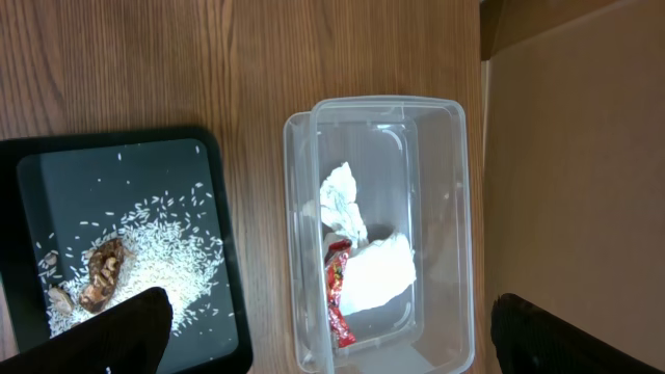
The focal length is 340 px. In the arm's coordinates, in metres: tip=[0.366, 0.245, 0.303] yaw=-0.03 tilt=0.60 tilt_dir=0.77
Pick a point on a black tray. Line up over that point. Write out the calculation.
Black tray: pixel (164, 150)
Where the gripper would land: (213, 208)
Error right in the picture ≈ -0.049 m
Error up in the picture ≈ 0.063 m
Picture right, in the arm's axes = (cos(yaw), sin(yaw)) = (cos(-0.03), sin(-0.03)) = (1.000, -0.030)
Picture up, in the arm's axes = (-sin(yaw), cos(yaw)) = (0.030, 1.000)
Move = error right · picture right + error up · picture up = -0.049 · (1.000, -0.030) + 0.063 · (0.030, 1.000) = (-0.047, 0.064) m
Goal = tip + move = (0.366, 0.245) + (-0.047, 0.064) = (0.319, 0.309) m
Distance to move = √((-0.047)² + 0.064²) = 0.079 m
Already lined up (within 0.02 m)? 0.079 ≥ 0.02, so no
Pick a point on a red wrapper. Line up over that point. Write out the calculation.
Red wrapper: pixel (340, 248)
Where the gripper would land: (213, 208)
Error right in the picture ≈ 0.128 m
Error up in the picture ≈ -0.044 m
Picture right, in the arm's axes = (cos(yaw), sin(yaw)) = (cos(-0.03), sin(-0.03)) = (1.000, -0.030)
Picture up, in the arm's axes = (-sin(yaw), cos(yaw)) = (0.030, 1.000)
Move = error right · picture right + error up · picture up = 0.128 · (1.000, -0.030) + (-0.044) · (0.030, 1.000) = (0.127, -0.048) m
Goal = tip + move = (0.366, 0.245) + (0.127, -0.048) = (0.493, 0.197) m
Distance to move = √(0.127² + (-0.048)²) = 0.136 m
Already lined up (within 0.02 m)? 0.136 ≥ 0.02, so no
